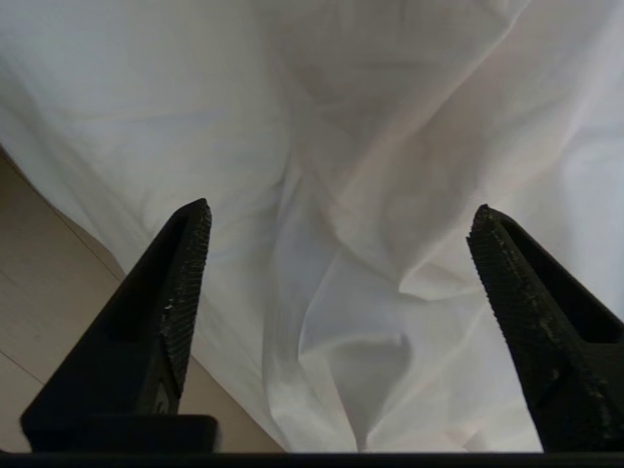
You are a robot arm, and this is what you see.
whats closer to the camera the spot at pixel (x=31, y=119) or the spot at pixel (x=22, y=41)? The spot at pixel (x=22, y=41)
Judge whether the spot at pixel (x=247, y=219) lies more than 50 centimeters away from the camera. No
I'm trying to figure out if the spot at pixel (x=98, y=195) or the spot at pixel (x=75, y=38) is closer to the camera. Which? The spot at pixel (x=75, y=38)
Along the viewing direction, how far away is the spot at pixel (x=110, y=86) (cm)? ~19.6 centimeters
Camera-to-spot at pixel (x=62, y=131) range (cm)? ~20.3 centimeters
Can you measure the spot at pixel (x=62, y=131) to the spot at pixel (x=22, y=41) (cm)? ~4.1 centimeters
